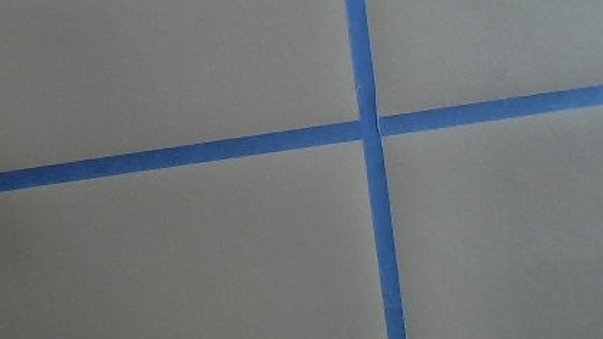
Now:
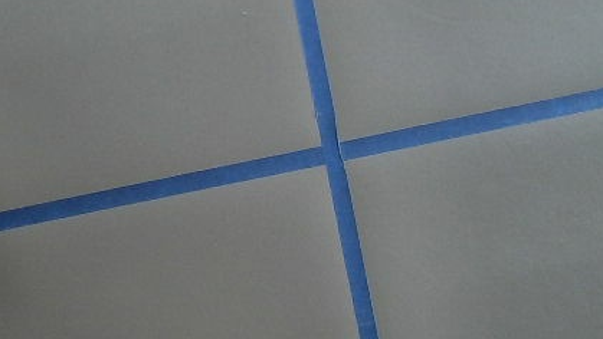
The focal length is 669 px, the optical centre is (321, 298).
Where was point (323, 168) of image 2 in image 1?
[359, 143]
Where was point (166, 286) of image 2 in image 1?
[190, 255]
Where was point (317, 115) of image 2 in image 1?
[356, 87]
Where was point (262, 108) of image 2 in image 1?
[300, 76]
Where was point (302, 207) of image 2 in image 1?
[335, 182]
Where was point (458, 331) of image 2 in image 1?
[486, 318]
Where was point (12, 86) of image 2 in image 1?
[40, 38]
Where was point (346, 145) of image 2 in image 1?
[384, 121]
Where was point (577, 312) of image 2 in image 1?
out of view
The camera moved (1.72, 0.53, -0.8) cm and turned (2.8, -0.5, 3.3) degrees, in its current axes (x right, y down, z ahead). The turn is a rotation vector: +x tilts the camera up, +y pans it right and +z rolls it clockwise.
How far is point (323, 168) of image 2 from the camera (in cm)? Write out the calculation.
In image 1: (359, 143)
Lens distortion: small
Without the rotation = (359, 143) rotated by (-2.8, 0.5, -3.3) degrees = (356, 175)
Parallax in x = 356 - 323 = 33 px
Pixels from centre = 356 - 321 = 35 px
Depth = (focal length × move right - pixels from centre × move ahead) / parallax = (669 × 1.72 - 35 × (-0.8)) / 33 = (1150.68 - (-28)) / 33 = 1178.68 / 33 = 35.7 cm
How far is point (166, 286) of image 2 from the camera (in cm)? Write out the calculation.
In image 1: (190, 255)
Lens distortion: small
Without the rotation = (190, 255) rotated by (-2.8, 0.5, -3.3) degrees = (195, 295)
Parallax in x = 195 - 166 = 29 px
Pixels from centre = 195 - 321 = -126 px
Depth = (focal length × move right - pixels from centre × move ahead) / parallax = (669 × 1.72 - (-126) × (-0.8)) / 29 = (1150.68 - 100.8) / 29 = 1049.88 / 29 = 36.2 cm
